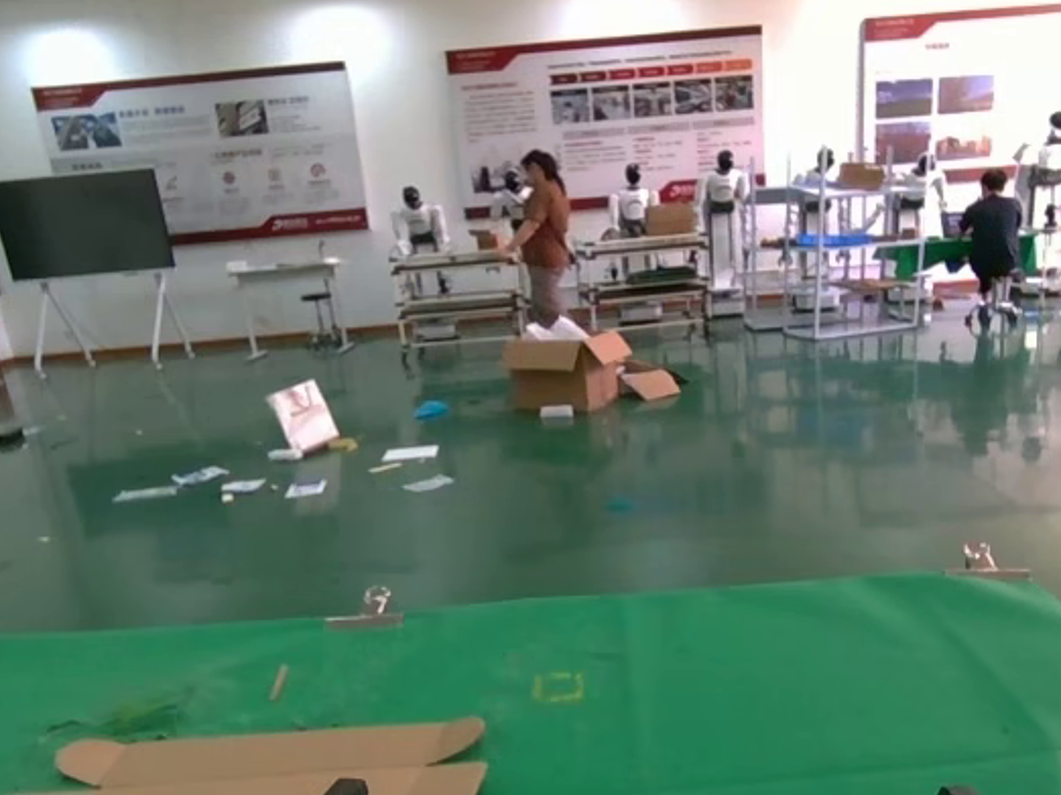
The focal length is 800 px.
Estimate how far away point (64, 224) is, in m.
6.708
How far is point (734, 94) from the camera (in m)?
6.783
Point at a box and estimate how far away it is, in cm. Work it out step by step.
Location: (551, 375)
Endpoints: (511, 378), (616, 369)
Apparent size = sqrt((616 - 511)^2 + (378 - 369)^2) = 105 px
Real size: about 59.2 cm
Depth = focal length * real size / apparent size = 800 * 59.2 / 105 = 451.0 cm
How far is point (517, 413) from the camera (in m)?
4.752
